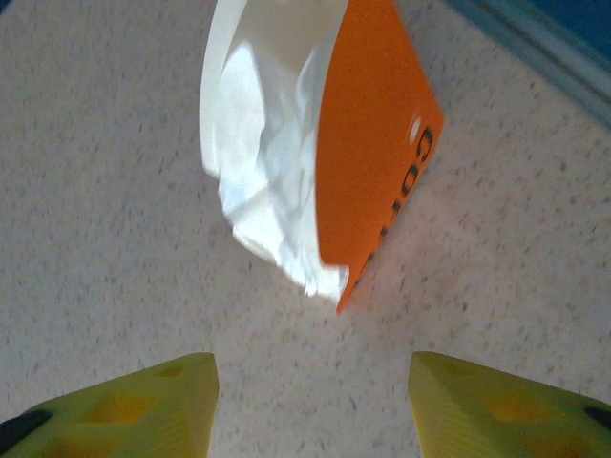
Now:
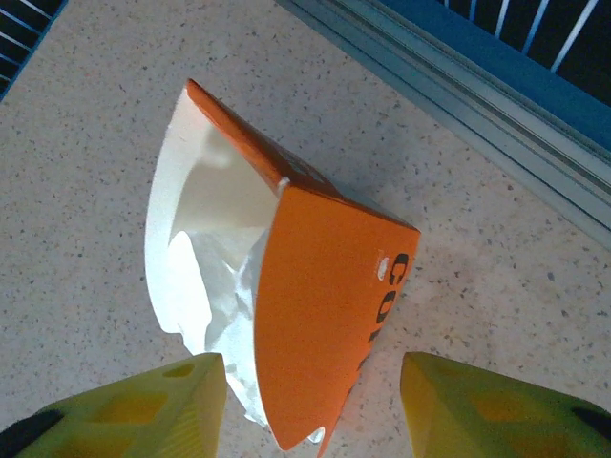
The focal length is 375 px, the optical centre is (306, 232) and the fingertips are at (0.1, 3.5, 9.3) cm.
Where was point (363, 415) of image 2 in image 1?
[374, 297]
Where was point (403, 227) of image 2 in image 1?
[433, 102]
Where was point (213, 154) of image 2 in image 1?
out of view
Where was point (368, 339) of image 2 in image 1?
[392, 206]
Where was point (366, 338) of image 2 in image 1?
[390, 204]
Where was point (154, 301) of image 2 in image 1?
[201, 125]
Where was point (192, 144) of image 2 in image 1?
out of view
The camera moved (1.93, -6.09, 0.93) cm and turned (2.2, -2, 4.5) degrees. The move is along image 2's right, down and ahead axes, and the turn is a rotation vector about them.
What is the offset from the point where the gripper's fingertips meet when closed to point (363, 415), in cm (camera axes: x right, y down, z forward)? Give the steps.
Same point in image 1: (374, 297)
Lens distortion: small
Corrected for the turn = (374, 297) rotated by (-2.2, 2, -4.5) degrees = (394, 306)
Shift in y = 306 - 415 = -109 px
Pixels from centre = 306 - 232 = 74 px
Depth = (focal length · move down - pixels from centre · move ahead) / shift = (375 · (-6.09) - 74 · 0.93) / (-109) = (-2283.75 - 68.82) / (-109) = -2352.57 / (-109) = 21.6 cm
Right of the camera = (x - centre x) · depth / focal length = (363 - 306) · 21.6 / 375 = 3.3 cm
Down from the camera = (y - centre y) · depth / focal length = (415 - 232) · 21.6 / 375 = 10.5 cm
Offset = (right, down, depth) - fingertips = (3.3, 10.5, 21.6) - (0.1, 3.5, 9.3) = (3.2, 7.0, 12.3) cm
Is that point where the fingertips would close? no
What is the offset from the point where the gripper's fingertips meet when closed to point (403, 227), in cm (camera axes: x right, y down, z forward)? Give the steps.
Same point in image 1: (433, 102)
Lens distortion: small
Corrected for the turn = (433, 102) rotated by (-2.2, 2, -4.5) degrees = (436, 106)
Shift in y = 106 - 227 = -121 px
Pixels from centre = 106 - 232 = -126 px
Depth = (focal length · move down - pixels from centre · move ahead) / shift = (375 · (-6.09) - (-126) · 0.93) / (-121) = (-2283.75 - (-117.18)) / (-121) = -2166.57 / (-121) = 17.9 cm
Right of the camera = (x - centre x) · depth / focal length = (403 - 306) · 17.9 / 375 = 4.6 cm
Down from the camera = (y - centre y) · depth / focal length = (227 - 232) · 17.9 / 375 = -0.2 cm
Offset = (right, down, depth) - fingertips = (4.6, -0.2, 17.9) - (0.1, 3.5, 9.3) = (4.5, -3.7, 8.6) cm
Is that point where the fingertips would close? no
